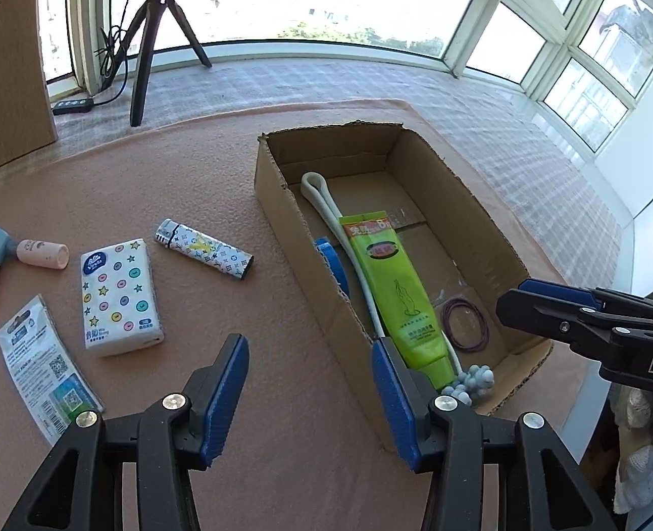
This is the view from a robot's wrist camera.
* **deeper of the spot at column 461, row 236 and the spot at column 288, row 107:** The spot at column 288, row 107.
* **the spot at column 386, row 81 distance from lens:** 21 inches.
* **lens-to-spot at column 408, row 2 distance:** 21 inches.
